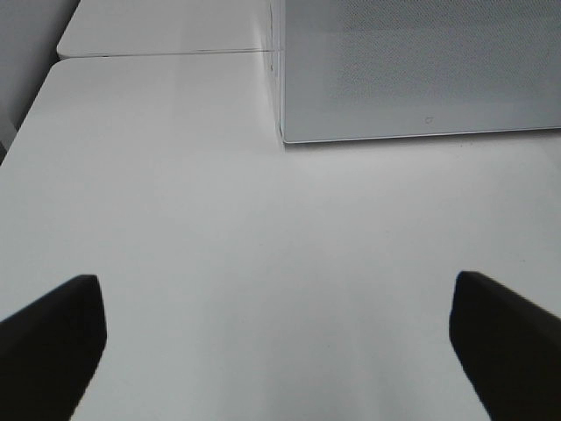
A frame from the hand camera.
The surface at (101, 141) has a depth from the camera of 56.4 centimetres.
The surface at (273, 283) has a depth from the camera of 41.0 centimetres.
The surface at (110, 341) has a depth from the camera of 37.6 centimetres.
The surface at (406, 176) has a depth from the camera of 49.7 centimetres.
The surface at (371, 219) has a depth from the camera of 45.8 centimetres.
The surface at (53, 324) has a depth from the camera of 9.5 centimetres.
